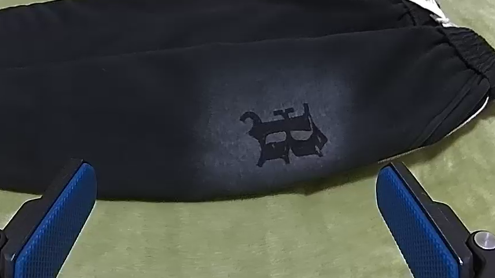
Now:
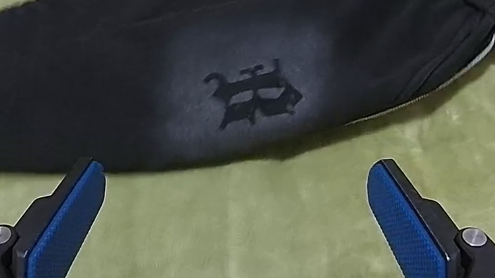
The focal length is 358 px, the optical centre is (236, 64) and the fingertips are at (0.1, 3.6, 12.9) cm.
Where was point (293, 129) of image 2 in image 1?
[323, 170]
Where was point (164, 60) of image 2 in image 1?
[200, 94]
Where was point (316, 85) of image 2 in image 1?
[340, 130]
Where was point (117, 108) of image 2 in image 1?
[155, 137]
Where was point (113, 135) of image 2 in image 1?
[152, 164]
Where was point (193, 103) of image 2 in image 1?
[230, 139]
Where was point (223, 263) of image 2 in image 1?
out of view
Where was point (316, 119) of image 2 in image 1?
[342, 162]
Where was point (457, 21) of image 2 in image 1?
[459, 81]
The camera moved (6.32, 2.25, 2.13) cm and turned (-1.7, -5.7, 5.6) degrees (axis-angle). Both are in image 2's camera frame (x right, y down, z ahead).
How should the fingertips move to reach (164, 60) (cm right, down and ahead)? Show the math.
Same point in image 1: (200, 94)
Lens distortion: small
Without the rotation = (200, 94) rotated by (1.7, 5.7, -5.6) degrees = (238, 85)
Disparity in x = 238 - 164 = 74 px
Pixels from centre = 238 - 236 = 2 px
Depth = (focal length * move right - pixels from centre * move ahead) / disparity = (358 * 6.32 - 2 * 2.13) / 74 = (2262.56 - 4.26) / 74 = 2258.3 / 74 = 30.5 cm
Right of the camera ≈ -6.3 cm
Down from the camera ≈ -0.4 cm
Offset = (right, down, depth) - fingertips = (-6.3, -0.4, 30.5) - (0.1, 3.6, 12.9) = (-6.4, -4.0, 17.6) cm
Between the fingers? no
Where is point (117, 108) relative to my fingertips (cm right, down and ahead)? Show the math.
Same point in image 1: (155, 137)
Lens distortion: small
Without the rotation = (155, 137) rotated by (1.7, 5.7, -5.6) degrees = (199, 131)
Disparity in x = 199 - 117 = 82 px
Pixels from centre = 199 - 236 = -37 px
Depth = (focal length * move right - pixels from centre * move ahead) / disparity = (358 * 6.32 - (-37) * 2.13) / 82 = (2262.56 - (-78.81)) / 82 = 2341.37 / 82 = 28.6 cm
Right of the camera ≈ -9.9 cm
Down from the camera ≈ 3.6 cm
Offset = (right, down, depth) - fingertips = (-9.9, 3.6, 28.6) - (0.1, 3.6, 12.9) = (-10.0, 0.0, 15.7) cm
Between the fingers? no
